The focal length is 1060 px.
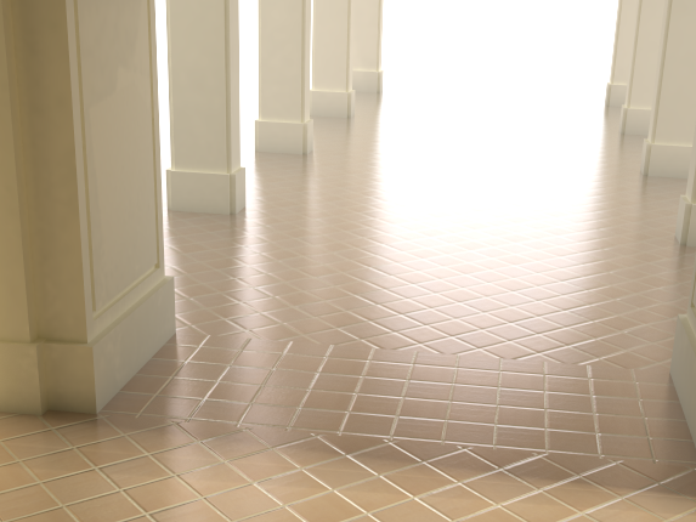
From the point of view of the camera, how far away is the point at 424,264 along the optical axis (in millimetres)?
9694

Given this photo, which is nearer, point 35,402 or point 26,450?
point 26,450

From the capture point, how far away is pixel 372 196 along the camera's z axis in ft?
41.0

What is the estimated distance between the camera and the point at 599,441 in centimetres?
607

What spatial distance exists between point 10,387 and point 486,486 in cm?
282

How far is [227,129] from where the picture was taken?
11.2 m

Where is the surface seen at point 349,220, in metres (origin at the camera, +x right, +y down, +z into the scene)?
(0.02, -0.42, 11.27)

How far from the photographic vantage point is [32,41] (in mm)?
5817

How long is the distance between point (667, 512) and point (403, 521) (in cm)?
136

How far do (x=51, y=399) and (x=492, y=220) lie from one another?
6.26 metres

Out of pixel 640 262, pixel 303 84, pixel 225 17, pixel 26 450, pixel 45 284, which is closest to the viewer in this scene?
pixel 26 450

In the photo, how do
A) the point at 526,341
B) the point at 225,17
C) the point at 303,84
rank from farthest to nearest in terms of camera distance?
1. the point at 303,84
2. the point at 225,17
3. the point at 526,341

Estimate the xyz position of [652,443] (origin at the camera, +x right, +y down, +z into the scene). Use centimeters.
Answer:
(178, 106, 606)

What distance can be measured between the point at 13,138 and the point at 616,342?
439 cm

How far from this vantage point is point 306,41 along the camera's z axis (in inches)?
581

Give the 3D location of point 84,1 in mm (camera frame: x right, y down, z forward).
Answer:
(-1418, -1388, 5968)

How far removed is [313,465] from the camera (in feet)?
18.7

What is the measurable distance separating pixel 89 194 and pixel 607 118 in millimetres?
15174

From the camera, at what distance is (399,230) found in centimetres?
1092

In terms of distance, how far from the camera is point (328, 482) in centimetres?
550

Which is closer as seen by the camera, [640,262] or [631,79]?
[640,262]

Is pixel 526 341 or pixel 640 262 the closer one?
pixel 526 341

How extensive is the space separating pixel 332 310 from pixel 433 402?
1925mm
